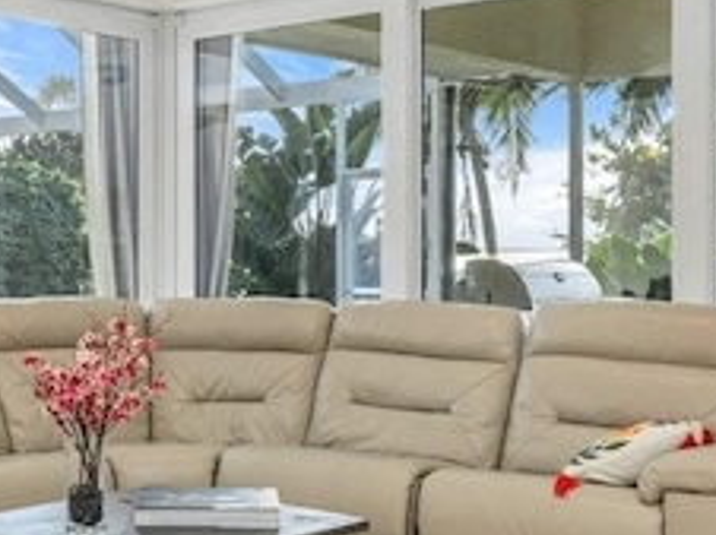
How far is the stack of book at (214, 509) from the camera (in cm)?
307.8
